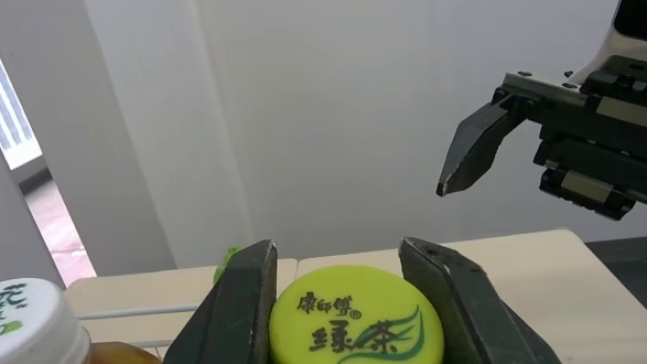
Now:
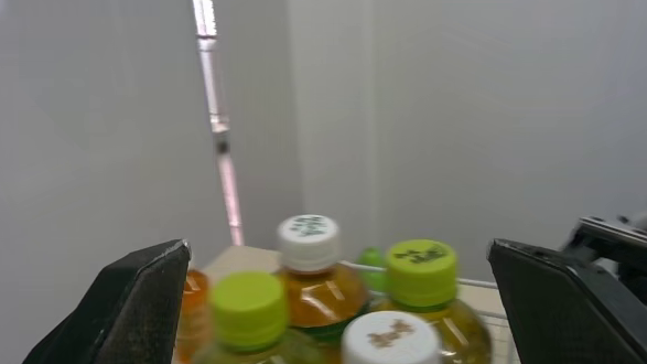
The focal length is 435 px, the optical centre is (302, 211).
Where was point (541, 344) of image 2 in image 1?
on the gripper
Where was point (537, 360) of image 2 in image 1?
on the gripper
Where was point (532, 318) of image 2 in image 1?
on the gripper
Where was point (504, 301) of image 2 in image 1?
on the gripper
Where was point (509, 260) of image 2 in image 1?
on the gripper
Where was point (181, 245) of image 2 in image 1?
on the gripper
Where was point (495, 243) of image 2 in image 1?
on the gripper
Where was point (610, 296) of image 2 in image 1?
on the gripper
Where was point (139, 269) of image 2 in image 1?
on the gripper
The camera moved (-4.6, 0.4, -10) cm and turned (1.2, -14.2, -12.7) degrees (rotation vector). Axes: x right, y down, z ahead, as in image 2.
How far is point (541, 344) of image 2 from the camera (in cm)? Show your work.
Match in image 1: it moves with the camera, so can't triangulate
Depth by eye ≈ 7.9 cm
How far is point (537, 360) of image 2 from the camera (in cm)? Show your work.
Match in image 1: it moves with the camera, so can't triangulate
Depth by eye ≈ 8.0 cm
